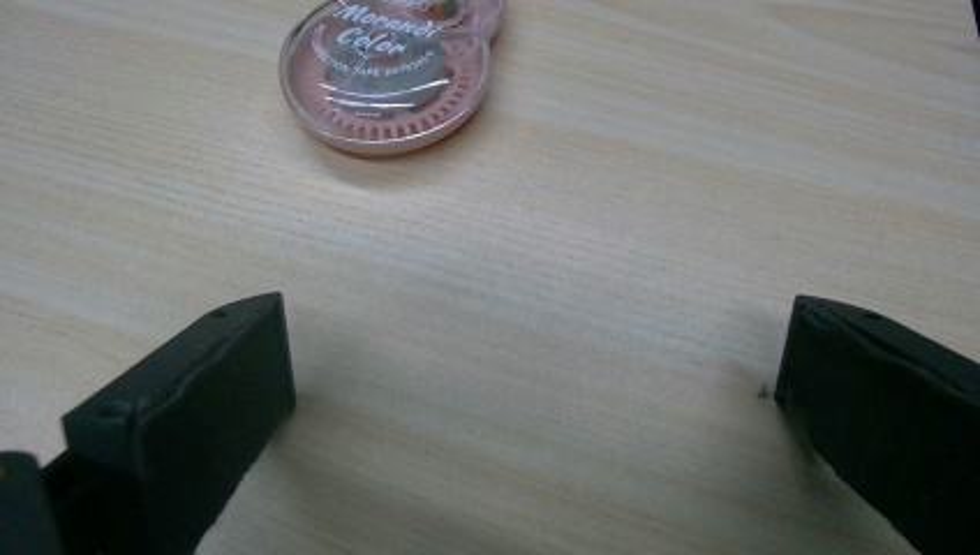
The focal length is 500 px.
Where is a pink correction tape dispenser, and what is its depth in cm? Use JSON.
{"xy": [387, 58], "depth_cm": 12.1}
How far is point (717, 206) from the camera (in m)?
0.116
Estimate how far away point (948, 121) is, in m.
0.128
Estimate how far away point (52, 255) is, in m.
0.111
